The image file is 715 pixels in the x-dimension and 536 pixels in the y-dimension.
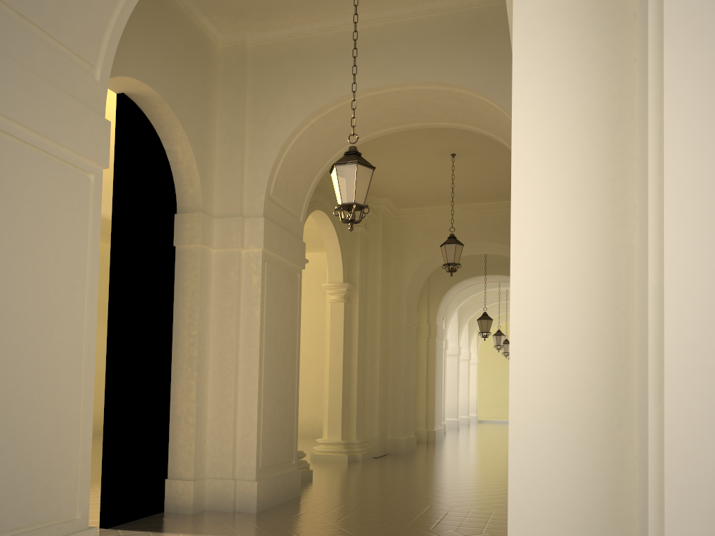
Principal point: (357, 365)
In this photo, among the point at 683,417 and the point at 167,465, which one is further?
the point at 167,465

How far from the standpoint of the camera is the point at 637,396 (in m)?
2.69

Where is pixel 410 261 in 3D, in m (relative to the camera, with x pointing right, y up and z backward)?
(1.44, 2.81, -16.47)

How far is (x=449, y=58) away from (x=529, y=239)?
5.81 m

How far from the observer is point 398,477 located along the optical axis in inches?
472

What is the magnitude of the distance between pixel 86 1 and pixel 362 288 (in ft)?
34.7

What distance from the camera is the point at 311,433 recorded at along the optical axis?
21.9 metres

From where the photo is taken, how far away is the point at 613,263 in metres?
2.77

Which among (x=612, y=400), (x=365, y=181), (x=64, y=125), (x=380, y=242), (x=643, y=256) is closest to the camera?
(x=643, y=256)

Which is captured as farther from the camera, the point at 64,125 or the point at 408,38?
the point at 408,38

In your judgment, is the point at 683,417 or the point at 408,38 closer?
the point at 683,417

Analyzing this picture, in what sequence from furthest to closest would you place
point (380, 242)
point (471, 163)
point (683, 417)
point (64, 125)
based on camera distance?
point (380, 242) → point (471, 163) → point (64, 125) → point (683, 417)

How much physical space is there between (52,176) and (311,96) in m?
4.38

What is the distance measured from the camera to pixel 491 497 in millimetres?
9751

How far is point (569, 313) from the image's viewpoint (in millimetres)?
2818

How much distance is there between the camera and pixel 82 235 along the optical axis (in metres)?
5.16

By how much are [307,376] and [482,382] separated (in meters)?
22.5

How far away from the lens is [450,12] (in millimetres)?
7702

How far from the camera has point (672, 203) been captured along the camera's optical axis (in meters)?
2.35

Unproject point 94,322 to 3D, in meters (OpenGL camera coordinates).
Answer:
(-2.28, 0.37, -5.31)

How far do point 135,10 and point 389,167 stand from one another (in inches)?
289

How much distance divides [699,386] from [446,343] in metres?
23.7

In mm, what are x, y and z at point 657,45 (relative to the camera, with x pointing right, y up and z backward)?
(1188, 1270, -2422)
